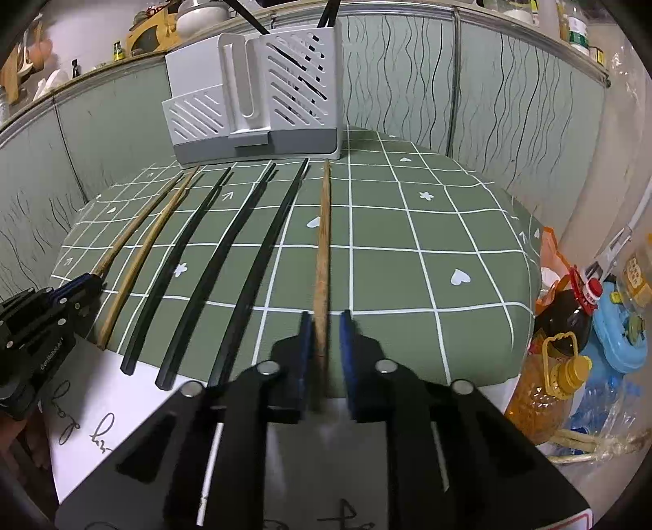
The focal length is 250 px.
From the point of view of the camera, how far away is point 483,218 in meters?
0.186

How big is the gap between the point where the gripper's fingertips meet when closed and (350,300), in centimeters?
2.2

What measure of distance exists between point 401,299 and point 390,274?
1.9cm

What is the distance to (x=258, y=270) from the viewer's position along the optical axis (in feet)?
0.515

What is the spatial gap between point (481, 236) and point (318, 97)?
0.708 ft

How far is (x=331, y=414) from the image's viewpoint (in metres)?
0.094

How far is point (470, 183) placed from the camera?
0.231m

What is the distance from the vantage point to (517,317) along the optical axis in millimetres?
118

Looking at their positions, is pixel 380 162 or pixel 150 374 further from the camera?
pixel 380 162

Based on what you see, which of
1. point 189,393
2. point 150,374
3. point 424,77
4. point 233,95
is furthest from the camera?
point 424,77

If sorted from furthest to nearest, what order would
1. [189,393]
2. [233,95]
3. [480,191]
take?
[233,95] → [480,191] → [189,393]

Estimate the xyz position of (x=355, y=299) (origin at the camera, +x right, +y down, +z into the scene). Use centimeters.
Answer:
(1.8, 2.2, 13.9)

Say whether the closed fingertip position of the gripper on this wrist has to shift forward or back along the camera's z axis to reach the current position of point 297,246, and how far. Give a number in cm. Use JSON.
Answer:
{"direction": "forward", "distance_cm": 4.2}

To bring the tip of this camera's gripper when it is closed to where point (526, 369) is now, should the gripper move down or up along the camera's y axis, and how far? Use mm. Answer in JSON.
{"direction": "down", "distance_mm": 29}

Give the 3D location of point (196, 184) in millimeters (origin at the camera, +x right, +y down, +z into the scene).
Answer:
(-150, -91, 260)

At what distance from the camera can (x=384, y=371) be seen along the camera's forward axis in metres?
0.077

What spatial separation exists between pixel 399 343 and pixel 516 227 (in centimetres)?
17.0

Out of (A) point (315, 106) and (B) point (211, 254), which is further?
(A) point (315, 106)

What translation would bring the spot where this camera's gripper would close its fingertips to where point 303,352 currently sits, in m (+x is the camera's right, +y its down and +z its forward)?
(-0.009, -0.002, -0.039)

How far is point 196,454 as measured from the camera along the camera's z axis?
4.5cm

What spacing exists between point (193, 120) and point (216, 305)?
0.872 ft

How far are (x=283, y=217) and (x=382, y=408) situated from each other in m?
0.161

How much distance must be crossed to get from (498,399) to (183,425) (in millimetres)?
135

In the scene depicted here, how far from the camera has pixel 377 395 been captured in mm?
69

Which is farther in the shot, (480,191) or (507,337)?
(480,191)

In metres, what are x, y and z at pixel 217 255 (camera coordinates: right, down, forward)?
(-0.076, -0.004, 0.168)

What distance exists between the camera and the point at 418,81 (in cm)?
43.1
